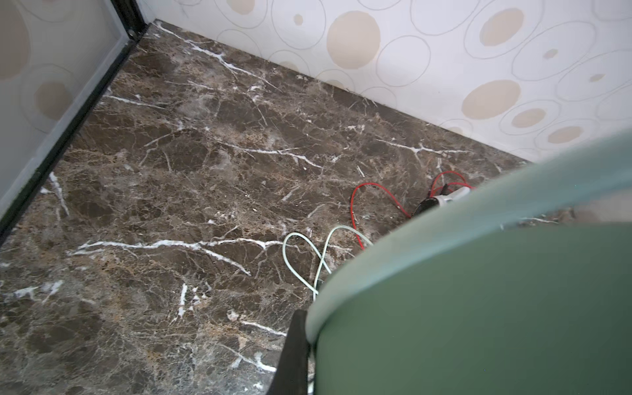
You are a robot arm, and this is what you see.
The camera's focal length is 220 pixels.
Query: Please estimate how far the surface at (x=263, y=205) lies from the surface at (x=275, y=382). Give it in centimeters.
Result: about 33.2 centimeters
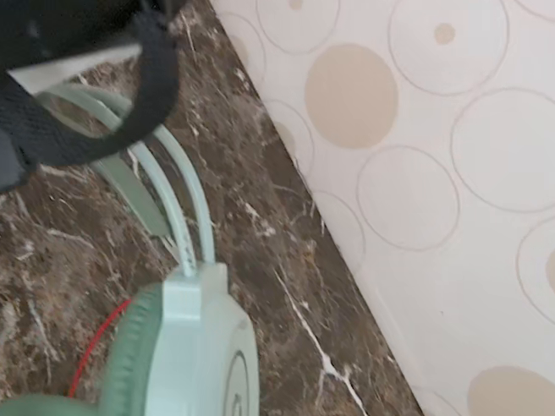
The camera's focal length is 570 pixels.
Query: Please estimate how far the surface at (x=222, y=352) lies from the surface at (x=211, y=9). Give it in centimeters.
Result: about 51.2 centimeters
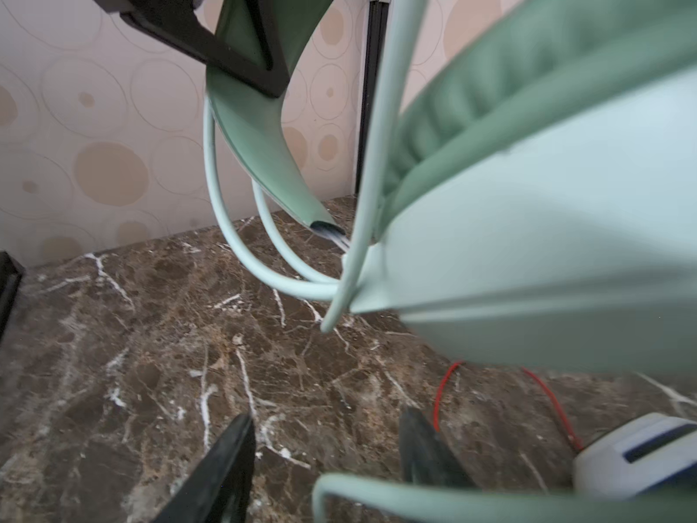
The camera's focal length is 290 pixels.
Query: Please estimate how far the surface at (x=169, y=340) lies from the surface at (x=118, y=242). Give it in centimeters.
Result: about 33.0 centimeters
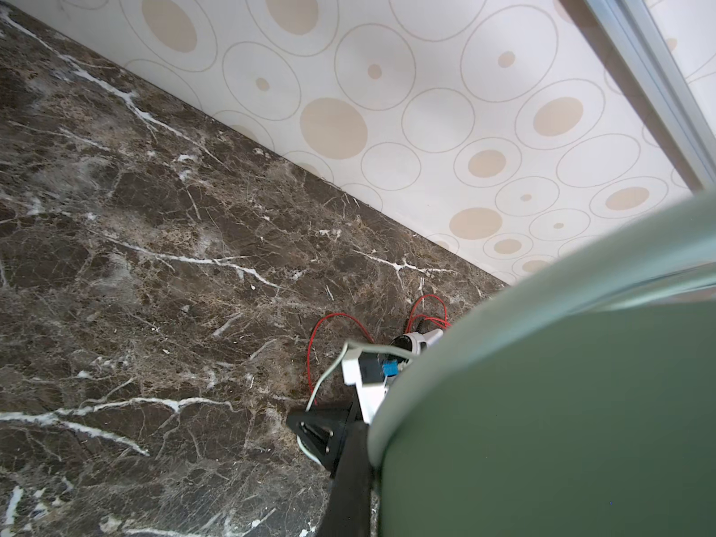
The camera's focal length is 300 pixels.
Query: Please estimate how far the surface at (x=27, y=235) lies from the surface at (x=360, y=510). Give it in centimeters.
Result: about 43.9 centimeters
